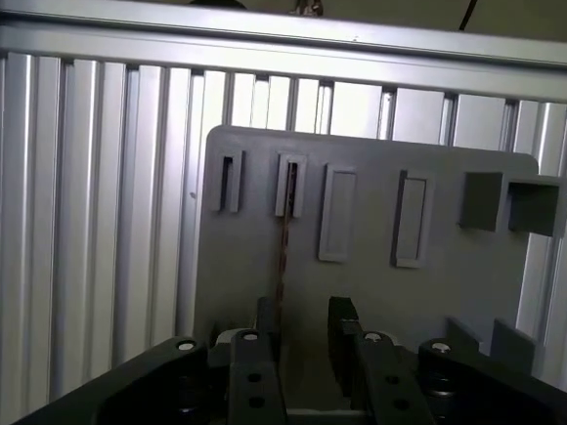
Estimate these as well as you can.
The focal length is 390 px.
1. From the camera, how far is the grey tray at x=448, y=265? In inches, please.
It's roughly 9.7in from the lens.
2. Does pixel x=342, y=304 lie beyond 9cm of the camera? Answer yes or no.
Yes
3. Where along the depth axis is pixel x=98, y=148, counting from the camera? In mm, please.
Estimated at 236mm.
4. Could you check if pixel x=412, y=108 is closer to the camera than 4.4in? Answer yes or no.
No
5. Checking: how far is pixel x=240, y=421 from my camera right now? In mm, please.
It's 73mm away.
